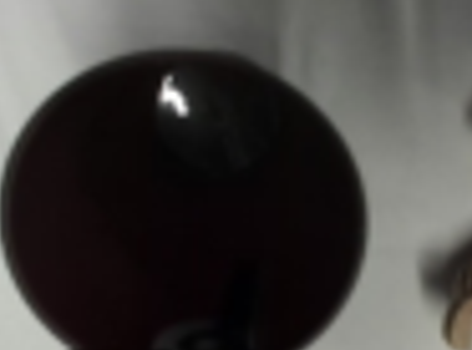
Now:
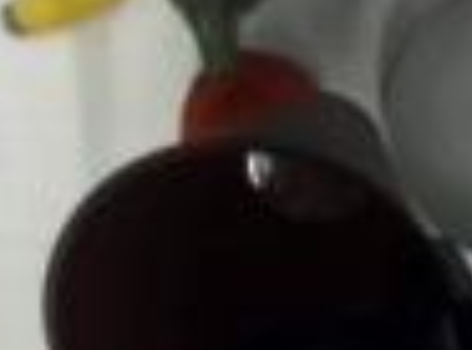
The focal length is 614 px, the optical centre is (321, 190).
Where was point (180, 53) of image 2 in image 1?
out of view
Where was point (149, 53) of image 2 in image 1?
out of view
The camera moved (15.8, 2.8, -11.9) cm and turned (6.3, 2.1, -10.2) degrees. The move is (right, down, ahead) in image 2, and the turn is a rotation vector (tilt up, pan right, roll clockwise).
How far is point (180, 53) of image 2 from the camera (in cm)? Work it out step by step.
In image 1: out of view, so can't triangulate
Estimated depth ≈ 38.6 cm
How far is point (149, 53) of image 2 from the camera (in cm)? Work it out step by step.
In image 1: out of view, so can't triangulate
Estimated depth ≈ 38.5 cm
